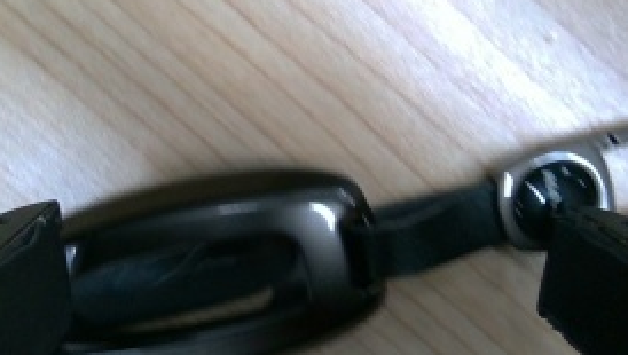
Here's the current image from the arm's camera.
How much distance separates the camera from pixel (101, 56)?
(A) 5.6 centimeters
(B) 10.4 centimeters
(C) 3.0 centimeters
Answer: (B)
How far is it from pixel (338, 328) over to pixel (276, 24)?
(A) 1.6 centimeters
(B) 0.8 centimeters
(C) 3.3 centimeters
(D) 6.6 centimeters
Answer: (D)
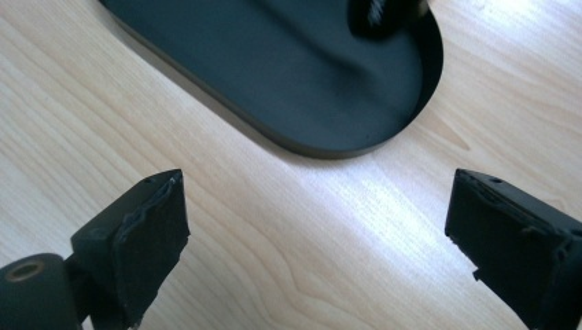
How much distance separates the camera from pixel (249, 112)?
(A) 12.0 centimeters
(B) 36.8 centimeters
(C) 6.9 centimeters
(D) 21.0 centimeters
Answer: (D)
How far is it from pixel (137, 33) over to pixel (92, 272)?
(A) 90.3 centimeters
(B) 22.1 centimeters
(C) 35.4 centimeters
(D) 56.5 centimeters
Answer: (B)
